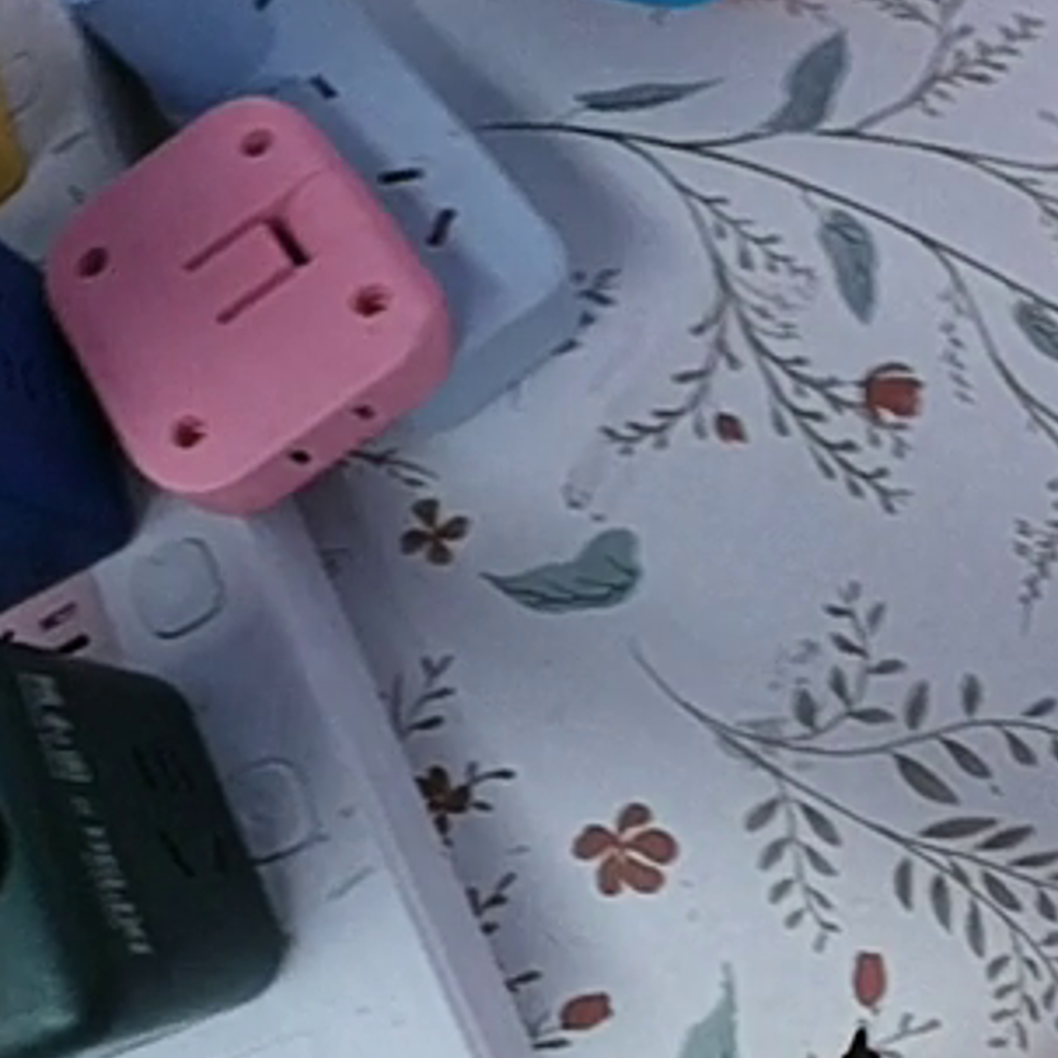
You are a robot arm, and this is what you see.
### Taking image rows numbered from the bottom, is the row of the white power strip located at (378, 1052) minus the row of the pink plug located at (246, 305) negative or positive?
negative

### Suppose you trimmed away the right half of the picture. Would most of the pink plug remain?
yes

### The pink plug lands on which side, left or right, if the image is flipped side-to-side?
right

